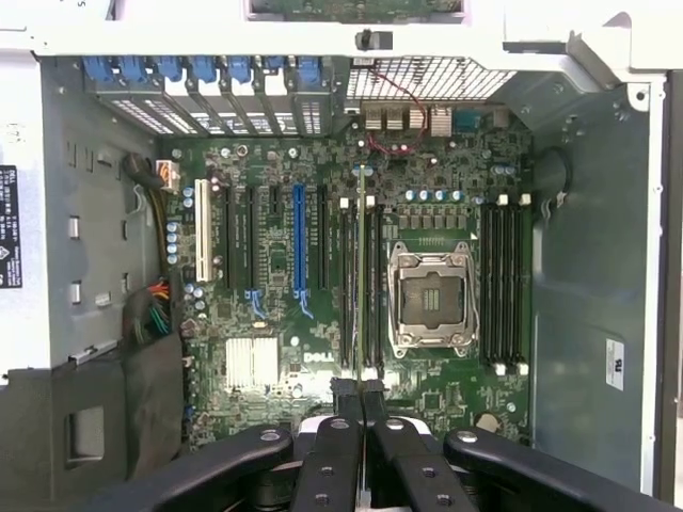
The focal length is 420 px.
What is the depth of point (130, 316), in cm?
29.7
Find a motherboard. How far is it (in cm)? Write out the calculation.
Pixel: (333, 256)
Edges: (183, 283), (529, 275)
Size in the image = √((529 - 183)² + (283 - 275)²) = 346 px
Physical size ≈ 30.5 cm
Depth = focal length · physical size / size in the image = 420 · 30.5 / 346 = 37.0 cm
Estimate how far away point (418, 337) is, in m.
0.370
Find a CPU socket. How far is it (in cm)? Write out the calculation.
Pixel: (432, 308)
Edges: (431, 253), (434, 347)
Size in the image = √((434 - 431)² + (347 - 253)²) = 94 px
Physical size ≈ 8.3 cm
Depth = focal length · physical size / size in the image = 420 · 8.3 / 94 = 37.1 cm
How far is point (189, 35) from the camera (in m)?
0.211
